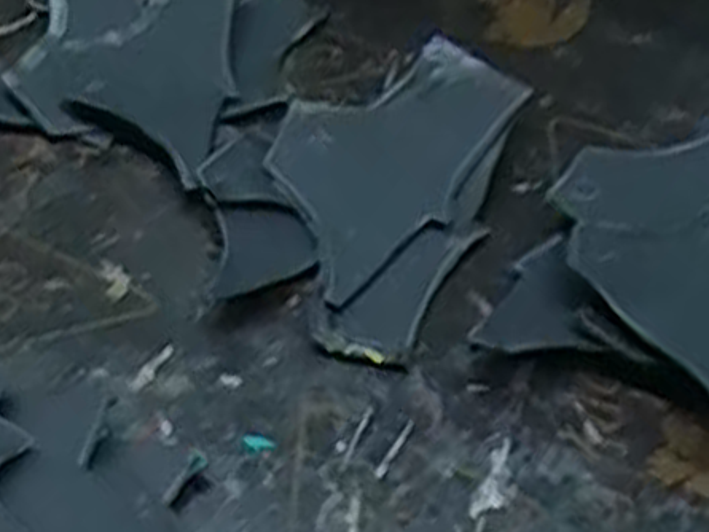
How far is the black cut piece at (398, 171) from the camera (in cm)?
51.6
